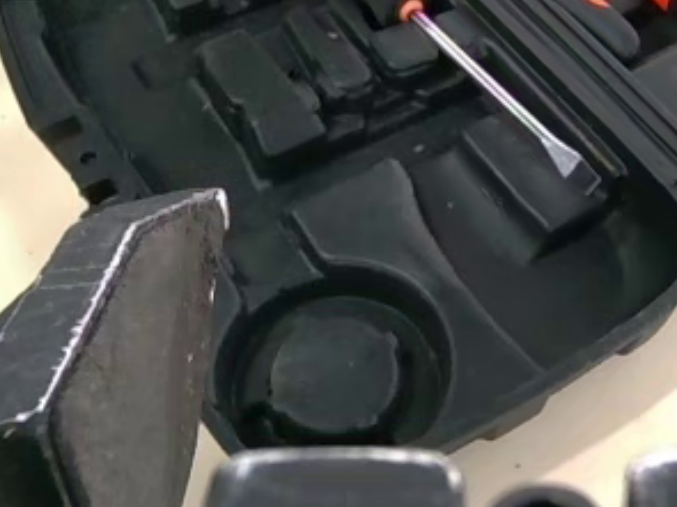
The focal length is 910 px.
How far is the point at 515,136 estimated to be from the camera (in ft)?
0.874

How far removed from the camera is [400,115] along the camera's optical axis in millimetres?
279

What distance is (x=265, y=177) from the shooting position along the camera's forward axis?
0.909ft

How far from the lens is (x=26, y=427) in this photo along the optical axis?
0.060 meters

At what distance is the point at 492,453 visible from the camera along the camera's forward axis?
0.237m

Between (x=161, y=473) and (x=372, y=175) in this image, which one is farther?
(x=372, y=175)

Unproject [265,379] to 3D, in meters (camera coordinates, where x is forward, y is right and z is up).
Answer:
(0.234, -0.018, -0.031)

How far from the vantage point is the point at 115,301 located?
2.78 inches

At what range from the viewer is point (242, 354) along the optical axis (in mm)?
237

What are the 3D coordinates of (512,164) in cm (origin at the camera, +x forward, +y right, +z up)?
(26.0, 5.1, 2.6)

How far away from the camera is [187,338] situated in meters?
0.090

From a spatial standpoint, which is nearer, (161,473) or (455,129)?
(161,473)

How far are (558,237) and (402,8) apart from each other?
0.096 m

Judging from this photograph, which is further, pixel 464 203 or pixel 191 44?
pixel 191 44

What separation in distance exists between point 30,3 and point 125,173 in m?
0.086

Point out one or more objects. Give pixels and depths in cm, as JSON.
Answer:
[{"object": "screwdriver", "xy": [423, 26], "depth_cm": 28.5}]

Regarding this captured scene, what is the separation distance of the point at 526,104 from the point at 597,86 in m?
0.023

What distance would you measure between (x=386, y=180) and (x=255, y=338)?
2.21 inches
